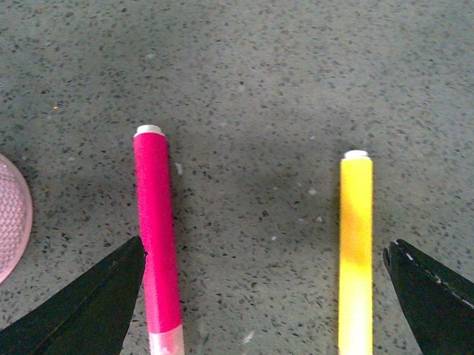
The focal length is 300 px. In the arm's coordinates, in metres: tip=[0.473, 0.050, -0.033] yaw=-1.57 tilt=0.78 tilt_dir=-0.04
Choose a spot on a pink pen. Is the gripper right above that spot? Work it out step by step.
Pink pen: at (157, 230)
Where the gripper would land: (247, 250)
Error right in the picture ~ -0.044 m
Error up in the picture ~ 0.008 m
Picture right, in the arm's axes = (cos(yaw), sin(yaw)) = (cos(-1.57), sin(-1.57)) = (0.001, -1.000)
Picture up, in the arm's axes = (-sin(yaw), cos(yaw)) = (1.000, 0.001)
Move = error right * picture right + error up * picture up = -0.044 * (0.001, -1.000) + 0.008 * (1.000, 0.001) = (0.008, 0.044) m
Goal = tip + move = (0.473, 0.050) + (0.008, 0.044) = (0.481, 0.094) m
Length of the move = sqrt(0.008**2 + 0.044**2) = 0.045 m
Lined up (within 0.02 m)? 0.045 >= 0.02, so no
